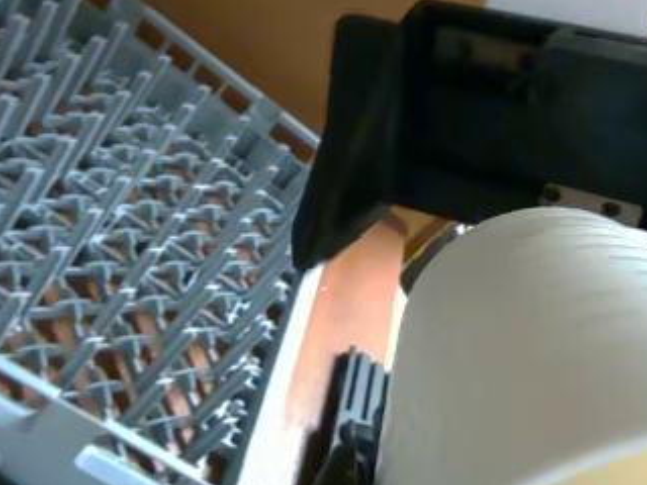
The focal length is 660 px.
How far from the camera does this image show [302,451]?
613 mm

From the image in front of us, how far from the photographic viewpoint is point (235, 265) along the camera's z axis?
0.678 metres

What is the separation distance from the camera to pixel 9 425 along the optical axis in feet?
1.345

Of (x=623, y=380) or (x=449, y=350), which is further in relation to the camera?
(x=449, y=350)

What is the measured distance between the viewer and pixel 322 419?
2.138 feet

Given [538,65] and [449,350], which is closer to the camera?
[449,350]

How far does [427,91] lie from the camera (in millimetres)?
210

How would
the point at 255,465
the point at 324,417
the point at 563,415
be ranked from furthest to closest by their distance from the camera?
the point at 324,417
the point at 255,465
the point at 563,415

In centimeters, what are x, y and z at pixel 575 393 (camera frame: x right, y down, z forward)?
(2.6, 1.5, 6.5)

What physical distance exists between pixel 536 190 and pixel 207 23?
67.2 centimetres

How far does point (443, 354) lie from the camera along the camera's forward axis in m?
0.090

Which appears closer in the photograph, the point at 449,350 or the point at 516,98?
the point at 449,350

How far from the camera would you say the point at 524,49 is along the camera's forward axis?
19.2 centimetres

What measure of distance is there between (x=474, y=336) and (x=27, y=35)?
0.719 m

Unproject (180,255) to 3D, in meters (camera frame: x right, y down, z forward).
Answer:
(-0.136, 0.013, 0.651)

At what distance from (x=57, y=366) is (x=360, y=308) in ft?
1.273

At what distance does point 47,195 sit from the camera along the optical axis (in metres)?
0.612

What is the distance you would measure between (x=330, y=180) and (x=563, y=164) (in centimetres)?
8.1

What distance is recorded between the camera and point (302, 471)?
1.962 feet

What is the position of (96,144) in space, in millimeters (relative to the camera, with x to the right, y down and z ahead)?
(-224, -97, 675)

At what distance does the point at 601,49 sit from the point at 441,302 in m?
0.115

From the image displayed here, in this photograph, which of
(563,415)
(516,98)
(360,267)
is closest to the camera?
(563,415)

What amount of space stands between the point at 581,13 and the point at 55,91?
0.591m
